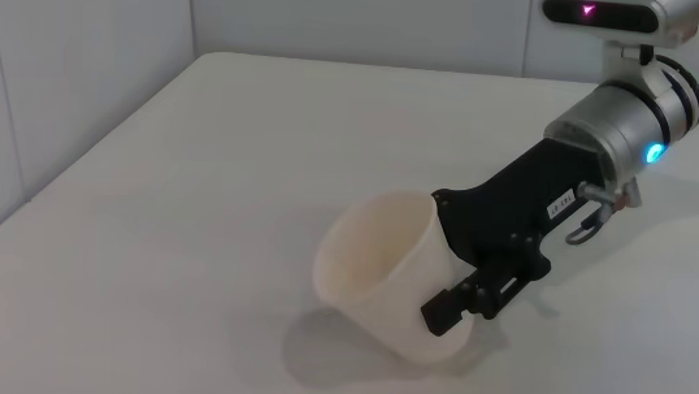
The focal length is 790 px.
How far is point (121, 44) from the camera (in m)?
0.774
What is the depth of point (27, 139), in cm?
63.4
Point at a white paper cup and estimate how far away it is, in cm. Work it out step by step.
Pixel: (385, 258)
Opposite edges: (360, 206), (419, 363)
Size in pixels = √((419 − 360)² + (363 − 206)²) = 168 px
Actual size ≈ 9.8 cm
Distance = focal length × actual size / size in pixels = 790 × 9.8 / 168 = 46.1 cm
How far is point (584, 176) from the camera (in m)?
0.453
